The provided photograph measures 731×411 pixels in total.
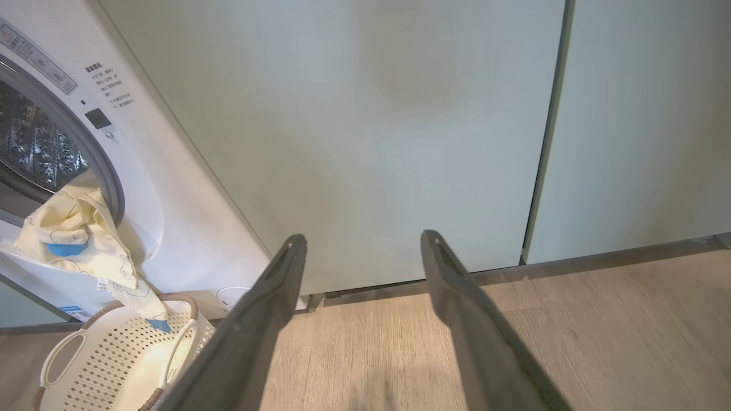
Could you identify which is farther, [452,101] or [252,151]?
[252,151]

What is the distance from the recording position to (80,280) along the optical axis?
52.4 cm

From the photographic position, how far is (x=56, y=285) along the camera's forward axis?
54.0 centimetres

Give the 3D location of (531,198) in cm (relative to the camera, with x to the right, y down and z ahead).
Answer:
(24.0, -1.4, 39.2)

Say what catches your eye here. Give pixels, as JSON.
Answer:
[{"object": "steel drum", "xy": [35, 148]}]

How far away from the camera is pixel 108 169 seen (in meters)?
0.37

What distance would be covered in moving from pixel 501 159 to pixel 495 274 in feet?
1.06

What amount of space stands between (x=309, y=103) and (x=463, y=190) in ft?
0.76

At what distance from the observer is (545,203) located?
15.69 inches

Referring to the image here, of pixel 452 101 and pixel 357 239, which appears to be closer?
pixel 452 101

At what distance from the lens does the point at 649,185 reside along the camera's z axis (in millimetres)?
375

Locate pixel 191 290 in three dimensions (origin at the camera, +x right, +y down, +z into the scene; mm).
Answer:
(-339, 162, 536)

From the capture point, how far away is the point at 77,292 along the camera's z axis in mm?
556

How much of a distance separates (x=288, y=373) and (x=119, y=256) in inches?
14.35

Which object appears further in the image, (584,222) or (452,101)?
(584,222)

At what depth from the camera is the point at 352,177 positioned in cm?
36.2

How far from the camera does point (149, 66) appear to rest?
0.883ft

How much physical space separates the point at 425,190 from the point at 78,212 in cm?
55.8
